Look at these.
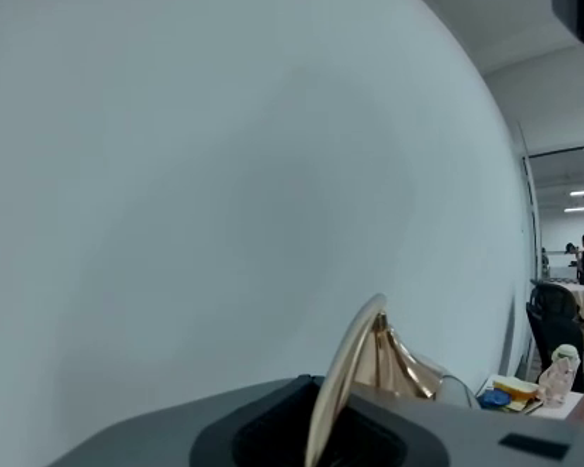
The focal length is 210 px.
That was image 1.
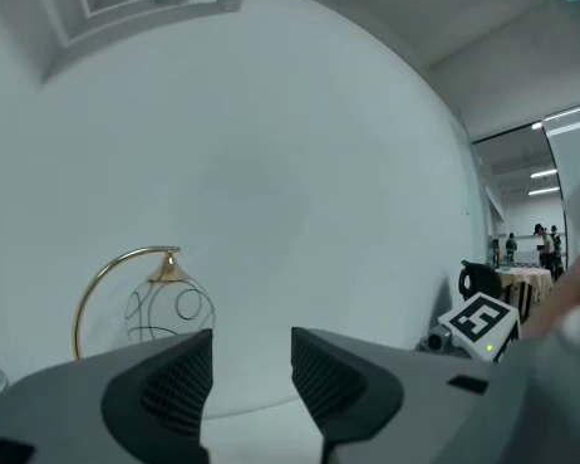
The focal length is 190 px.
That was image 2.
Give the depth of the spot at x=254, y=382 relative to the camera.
Its depth is about 362 mm.

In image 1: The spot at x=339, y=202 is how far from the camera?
I'd say 226 mm.

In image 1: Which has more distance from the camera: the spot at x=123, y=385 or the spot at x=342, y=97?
The spot at x=342, y=97, by depth.

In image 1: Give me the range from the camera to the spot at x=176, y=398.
Around 127 mm.

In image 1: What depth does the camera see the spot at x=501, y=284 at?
504 mm.

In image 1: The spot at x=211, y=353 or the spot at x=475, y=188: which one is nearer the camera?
The spot at x=211, y=353.

